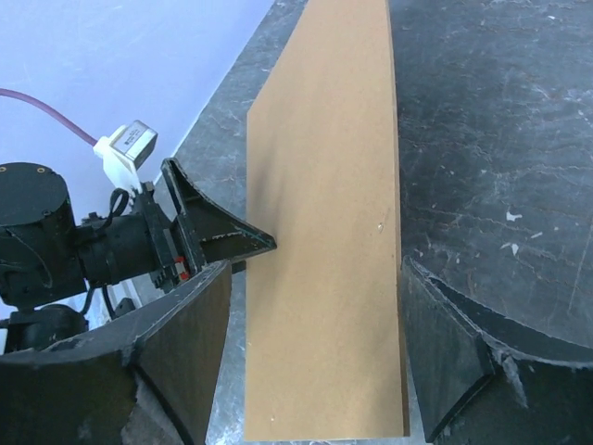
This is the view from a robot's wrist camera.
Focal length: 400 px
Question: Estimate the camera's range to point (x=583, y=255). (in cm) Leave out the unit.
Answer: 25.4

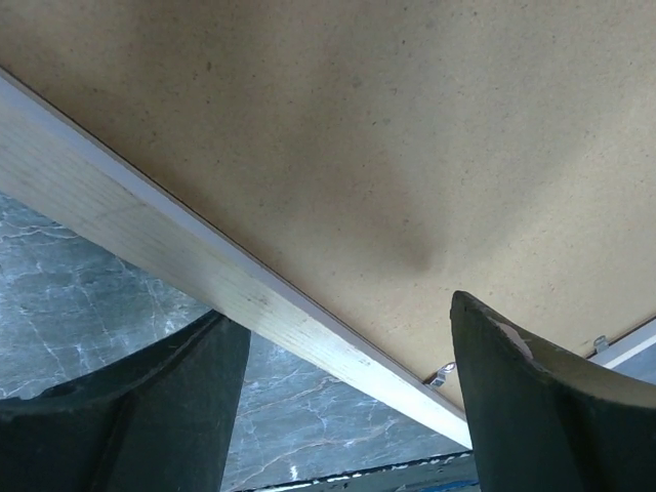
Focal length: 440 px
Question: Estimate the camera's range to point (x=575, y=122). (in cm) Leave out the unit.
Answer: 13.1

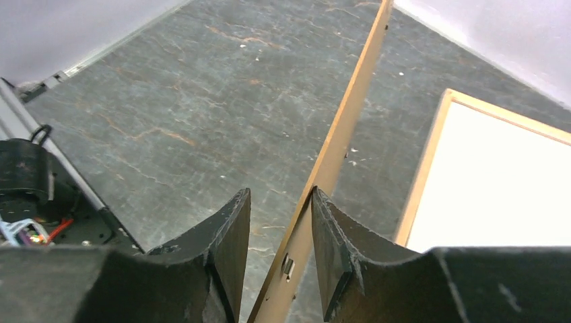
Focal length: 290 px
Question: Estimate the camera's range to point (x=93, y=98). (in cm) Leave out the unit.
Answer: 54.0

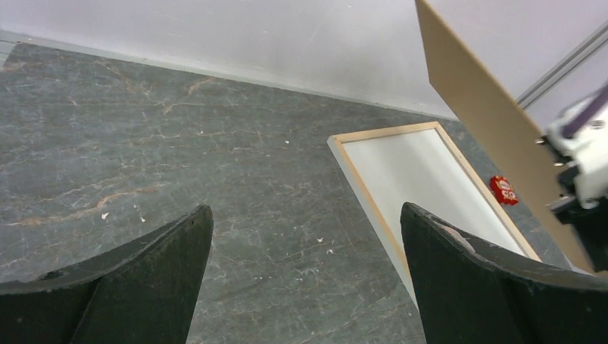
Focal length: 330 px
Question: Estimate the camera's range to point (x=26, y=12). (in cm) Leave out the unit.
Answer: 55.0

